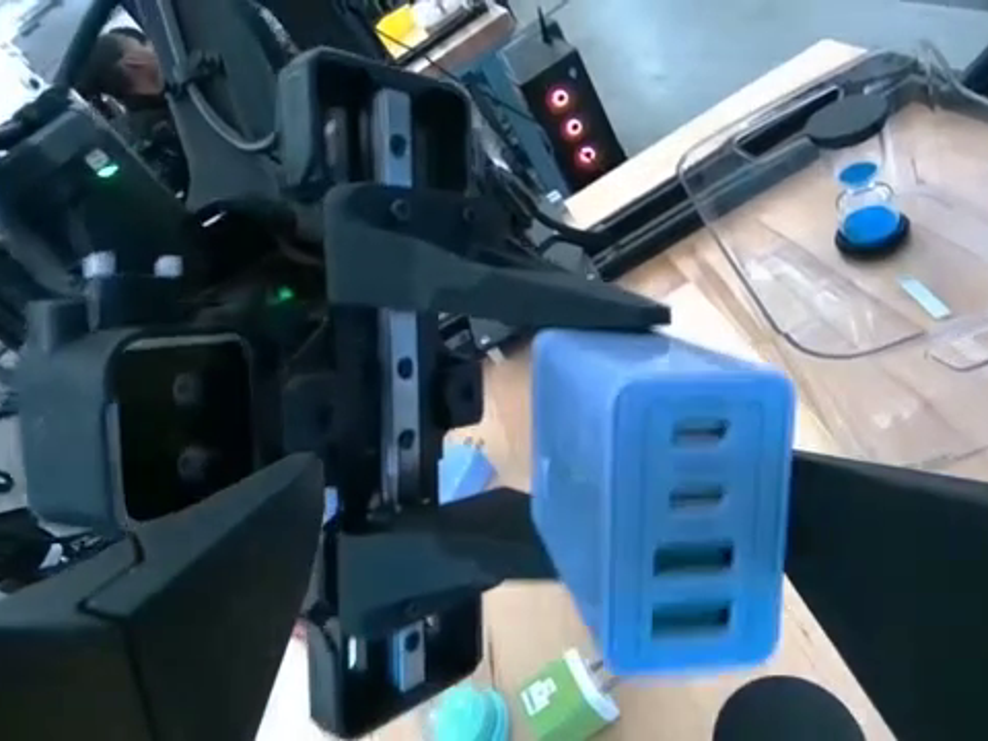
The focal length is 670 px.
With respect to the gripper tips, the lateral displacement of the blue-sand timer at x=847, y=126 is twenty-one centimetres to the right.
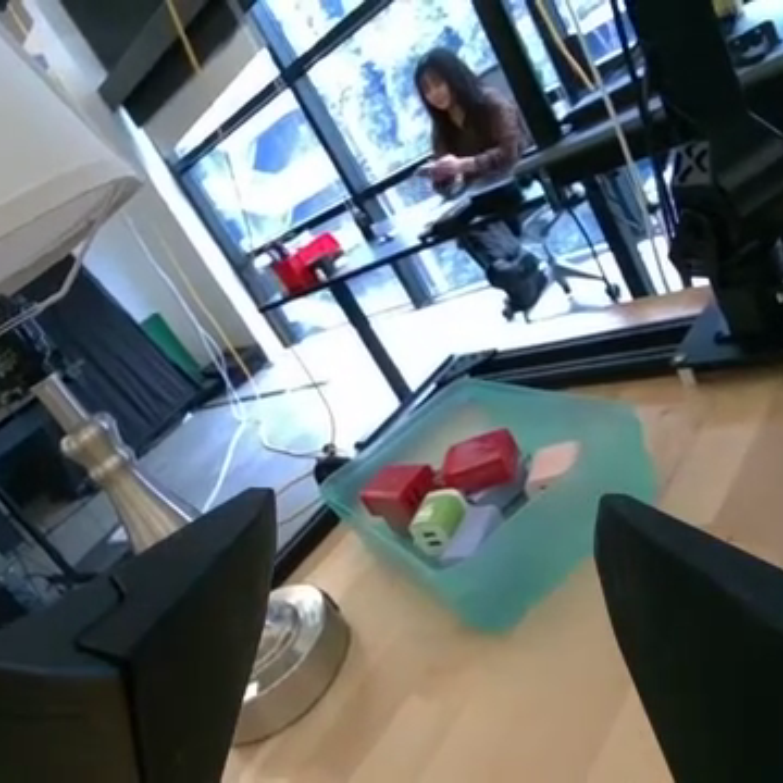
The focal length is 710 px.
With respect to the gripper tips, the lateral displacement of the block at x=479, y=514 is seven centimetres to the right.
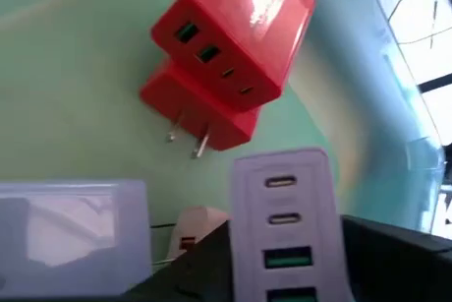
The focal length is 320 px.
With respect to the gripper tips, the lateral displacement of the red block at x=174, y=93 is five centimetres to the left.
